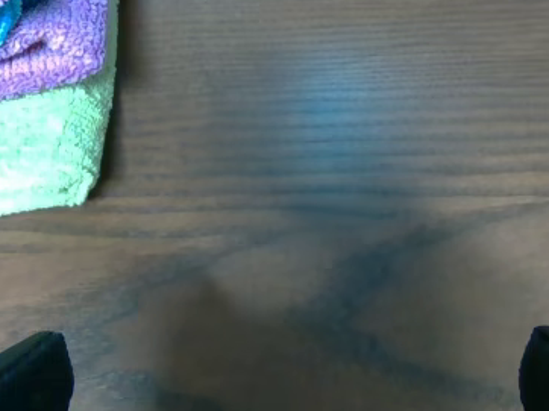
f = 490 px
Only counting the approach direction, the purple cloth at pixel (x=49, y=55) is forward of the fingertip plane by 101 mm.
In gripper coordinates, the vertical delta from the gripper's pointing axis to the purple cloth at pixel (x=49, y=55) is 36 mm up.
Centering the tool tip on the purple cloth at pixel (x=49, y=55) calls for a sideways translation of 82 mm left.
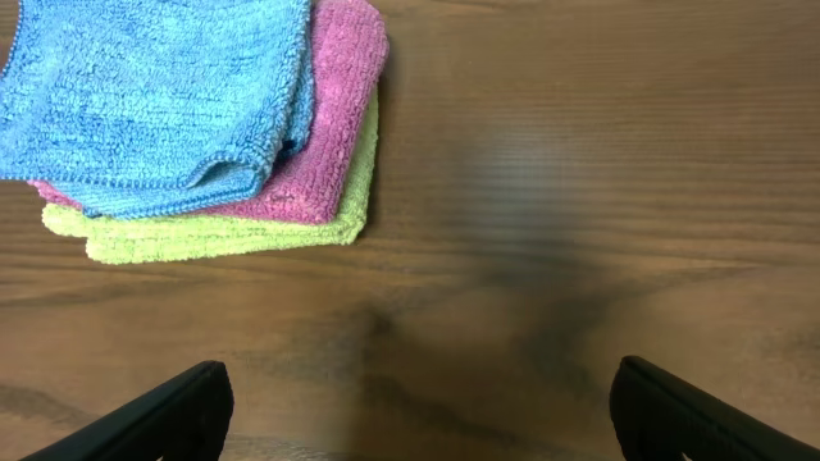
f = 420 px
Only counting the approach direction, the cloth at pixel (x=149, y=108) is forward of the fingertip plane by 109 mm.
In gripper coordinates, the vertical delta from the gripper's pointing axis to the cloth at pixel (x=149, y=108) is 42 mm up.
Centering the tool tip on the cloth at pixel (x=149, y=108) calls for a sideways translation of 112 mm left.
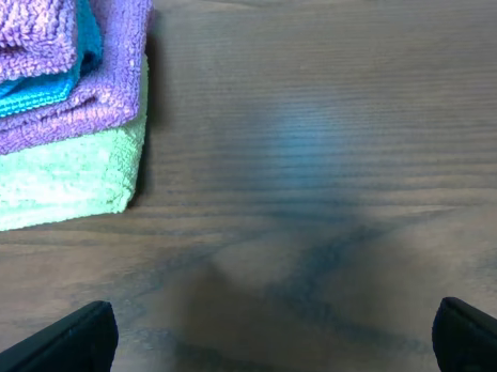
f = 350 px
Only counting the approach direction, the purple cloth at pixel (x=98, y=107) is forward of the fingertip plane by 101 mm.
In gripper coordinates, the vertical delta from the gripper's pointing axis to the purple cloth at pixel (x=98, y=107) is 35 mm up.
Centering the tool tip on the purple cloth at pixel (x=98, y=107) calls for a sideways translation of 83 mm left.
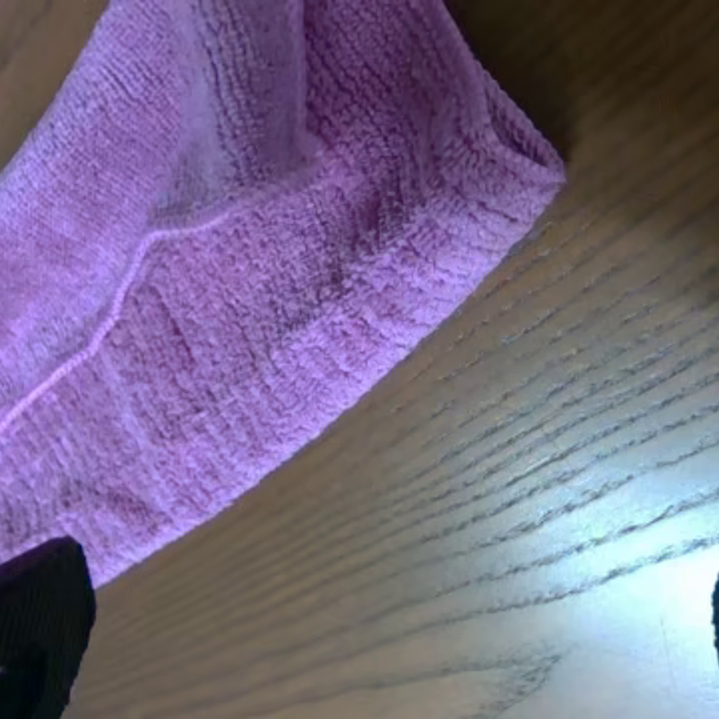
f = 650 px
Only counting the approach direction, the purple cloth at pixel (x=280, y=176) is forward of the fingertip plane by 65 mm.
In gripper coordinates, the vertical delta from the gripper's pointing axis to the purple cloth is 49 mm up.
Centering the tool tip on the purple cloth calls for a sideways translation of 25 mm left.
